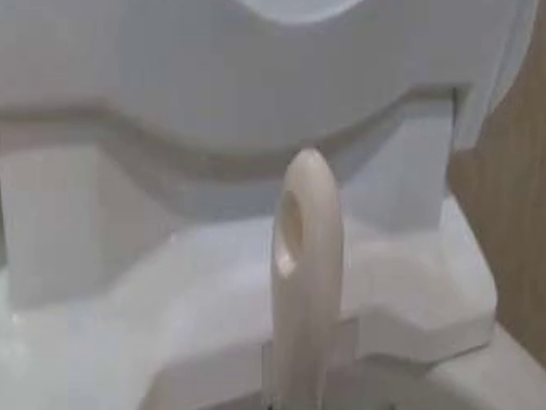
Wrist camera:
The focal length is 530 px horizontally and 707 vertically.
Input: how far is it the point at (136, 62) to the point at (39, 126)
[meters]
Output: about 0.057 m
Input: Is the point at (136, 62) farther from the camera than the point at (446, 5)?
Output: no
Input: How far away does the point at (29, 20) sit from the point where this was shot, in meters?
Output: about 0.259 m
Input: Checking: how far is the point at (438, 246) from my camera right now, in meters?
Output: about 0.423 m
Input: Length of the straight line joining the point at (446, 5) and the point at (344, 60), in meters?
Output: about 0.082 m
